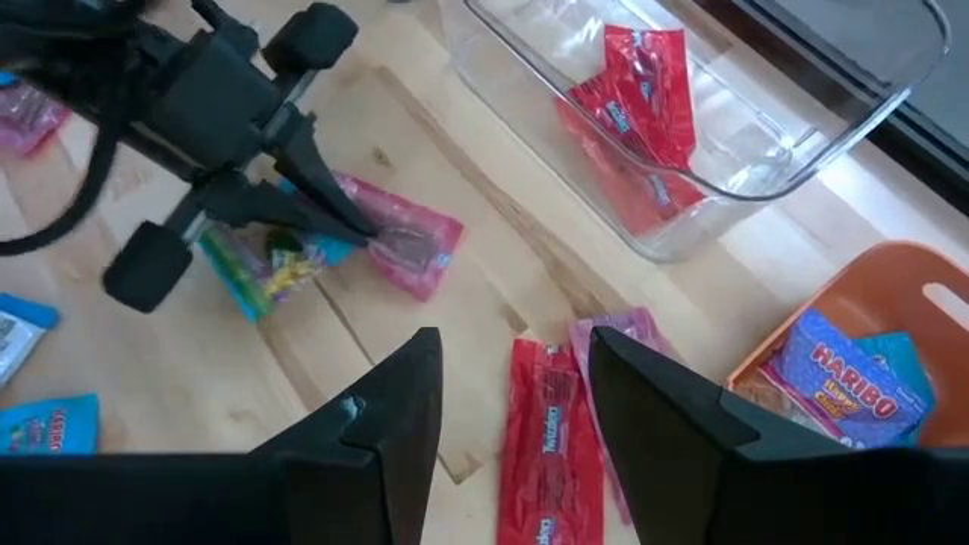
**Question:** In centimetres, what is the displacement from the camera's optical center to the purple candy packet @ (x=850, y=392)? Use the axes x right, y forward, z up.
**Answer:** (18.8, 25.0, -6.2)

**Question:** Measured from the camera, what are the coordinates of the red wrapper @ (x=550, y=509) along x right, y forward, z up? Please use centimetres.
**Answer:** (3.5, 25.5, -12.4)

